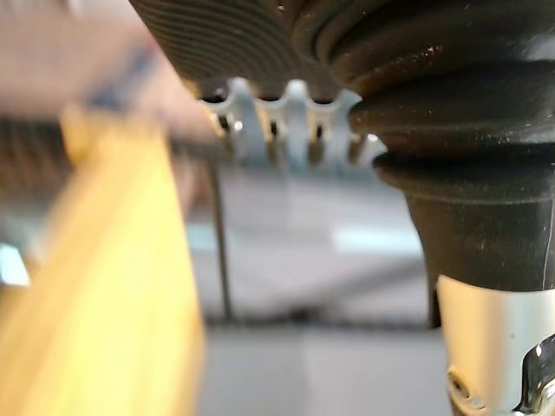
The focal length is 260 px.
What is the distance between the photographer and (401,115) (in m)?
0.055

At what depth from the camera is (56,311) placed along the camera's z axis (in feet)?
0.497

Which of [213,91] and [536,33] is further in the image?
[213,91]

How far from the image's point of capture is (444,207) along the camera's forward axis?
0.061 m

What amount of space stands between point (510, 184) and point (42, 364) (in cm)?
21.1

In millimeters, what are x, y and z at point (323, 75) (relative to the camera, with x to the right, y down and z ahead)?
(13, -45, 85)

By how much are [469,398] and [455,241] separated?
0.174 feet

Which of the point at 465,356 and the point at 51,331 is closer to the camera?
the point at 465,356

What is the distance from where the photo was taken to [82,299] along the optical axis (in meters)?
0.166

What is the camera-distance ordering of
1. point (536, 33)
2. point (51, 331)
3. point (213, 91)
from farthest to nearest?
1. point (51, 331)
2. point (213, 91)
3. point (536, 33)

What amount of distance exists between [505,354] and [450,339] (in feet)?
0.039

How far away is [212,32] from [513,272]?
0.320ft

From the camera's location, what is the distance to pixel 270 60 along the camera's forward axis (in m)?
0.081

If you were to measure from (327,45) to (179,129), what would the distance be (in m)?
0.258

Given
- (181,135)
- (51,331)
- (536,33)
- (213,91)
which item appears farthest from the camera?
(181,135)

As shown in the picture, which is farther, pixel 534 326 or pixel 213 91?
pixel 213 91

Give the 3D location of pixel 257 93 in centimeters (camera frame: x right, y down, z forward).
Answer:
(-1.1, -4.9, 10.4)

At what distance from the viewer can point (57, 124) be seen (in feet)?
0.843

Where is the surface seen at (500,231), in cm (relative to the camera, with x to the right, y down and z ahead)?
(4.7, 0.4, 5.6)

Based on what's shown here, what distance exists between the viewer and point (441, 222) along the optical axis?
64mm

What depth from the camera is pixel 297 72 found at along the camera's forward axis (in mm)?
86

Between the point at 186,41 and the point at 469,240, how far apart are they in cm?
9.4

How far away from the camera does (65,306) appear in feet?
0.509
